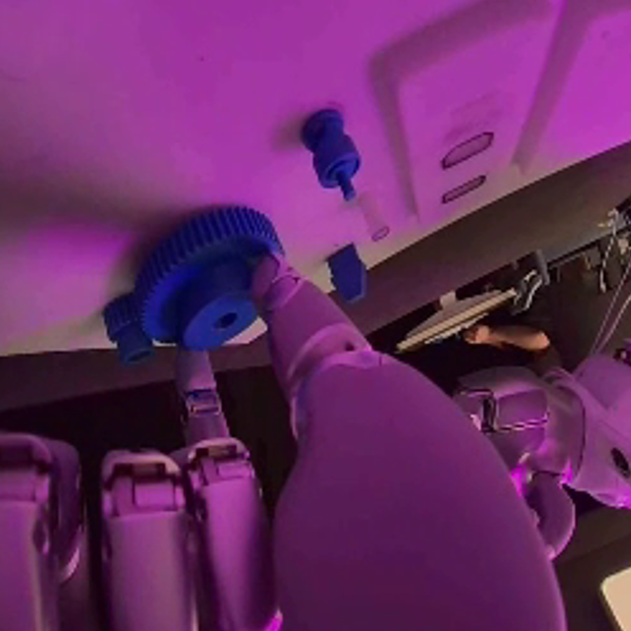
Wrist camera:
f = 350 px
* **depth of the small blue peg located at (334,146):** 9.9cm
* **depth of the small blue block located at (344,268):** 20.1cm
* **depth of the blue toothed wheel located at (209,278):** 11.9cm
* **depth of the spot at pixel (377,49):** 8.4cm
